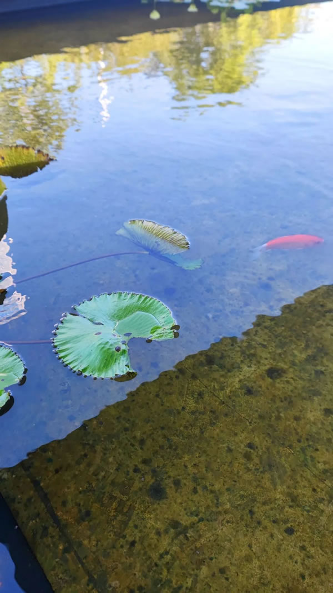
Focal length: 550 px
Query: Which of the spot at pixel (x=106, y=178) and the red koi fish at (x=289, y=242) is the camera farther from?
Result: The spot at pixel (x=106, y=178)
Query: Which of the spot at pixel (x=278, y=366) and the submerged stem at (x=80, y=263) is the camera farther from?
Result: The submerged stem at (x=80, y=263)
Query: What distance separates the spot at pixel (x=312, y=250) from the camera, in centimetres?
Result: 135.7 cm
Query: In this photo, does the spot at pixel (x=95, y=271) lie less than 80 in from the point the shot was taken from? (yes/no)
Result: Yes
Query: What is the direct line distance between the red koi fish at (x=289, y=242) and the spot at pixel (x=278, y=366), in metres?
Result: 0.383 m
